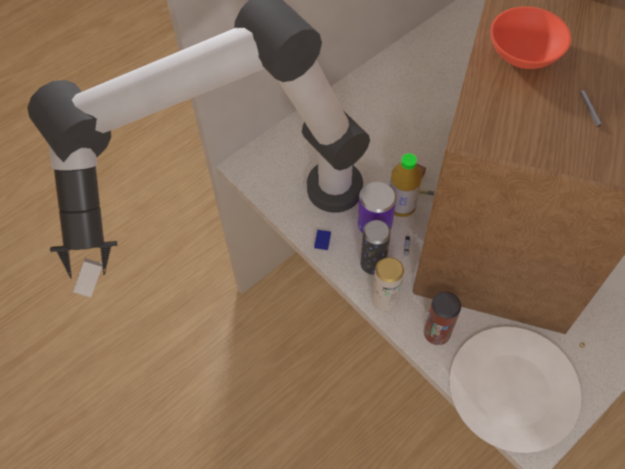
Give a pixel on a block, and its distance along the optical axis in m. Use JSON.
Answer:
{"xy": [87, 277], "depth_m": 1.194}

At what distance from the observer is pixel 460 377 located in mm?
1321

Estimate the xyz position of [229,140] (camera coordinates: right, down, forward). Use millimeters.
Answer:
(-184, -208, 1567)

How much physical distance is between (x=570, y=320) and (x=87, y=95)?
939 mm

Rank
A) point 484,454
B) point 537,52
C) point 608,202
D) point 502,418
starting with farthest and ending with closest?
point 484,454, point 502,418, point 537,52, point 608,202

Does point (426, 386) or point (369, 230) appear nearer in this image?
point (369, 230)

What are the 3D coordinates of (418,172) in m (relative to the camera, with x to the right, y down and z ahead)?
(0.212, -0.124, 1.420)

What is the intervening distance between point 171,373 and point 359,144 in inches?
39.16

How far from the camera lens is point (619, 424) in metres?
1.927

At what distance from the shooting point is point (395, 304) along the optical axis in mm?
1395

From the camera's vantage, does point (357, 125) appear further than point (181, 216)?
No

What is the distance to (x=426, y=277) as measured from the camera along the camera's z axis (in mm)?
1353

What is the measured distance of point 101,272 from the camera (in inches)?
86.40

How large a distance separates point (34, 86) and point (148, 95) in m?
1.726

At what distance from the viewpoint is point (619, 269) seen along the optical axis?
135.2 centimetres

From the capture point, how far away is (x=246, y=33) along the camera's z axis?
105.2cm

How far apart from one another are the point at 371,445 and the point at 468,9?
117.8cm

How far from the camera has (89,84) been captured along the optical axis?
2594 mm
